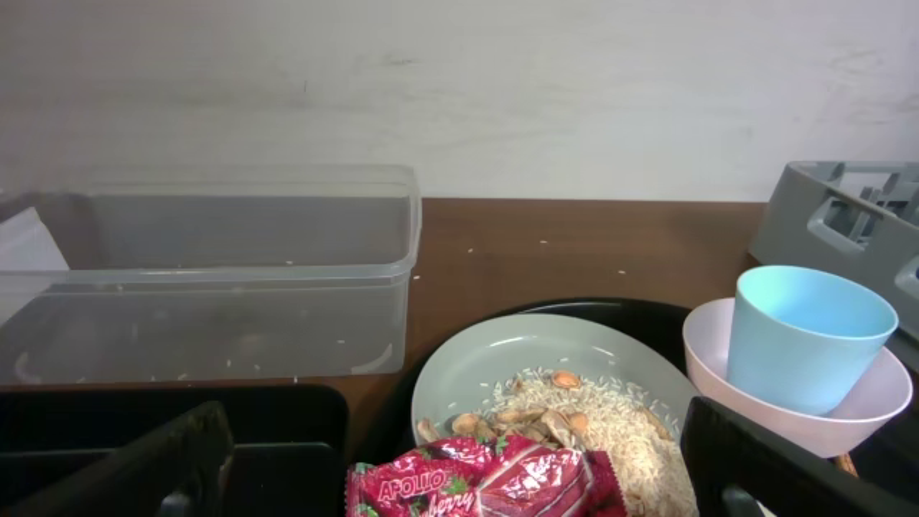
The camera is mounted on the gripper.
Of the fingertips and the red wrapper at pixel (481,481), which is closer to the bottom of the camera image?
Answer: the red wrapper at pixel (481,481)
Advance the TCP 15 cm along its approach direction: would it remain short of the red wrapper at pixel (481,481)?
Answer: no
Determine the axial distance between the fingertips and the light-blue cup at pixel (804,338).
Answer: about 13.5 cm
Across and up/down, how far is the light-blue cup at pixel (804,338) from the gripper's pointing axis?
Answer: 18.6 cm right, 7.6 cm down
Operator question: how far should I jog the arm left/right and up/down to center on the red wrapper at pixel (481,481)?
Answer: 1.1 cm right, 13.1 cm down
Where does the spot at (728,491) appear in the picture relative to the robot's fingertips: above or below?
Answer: below
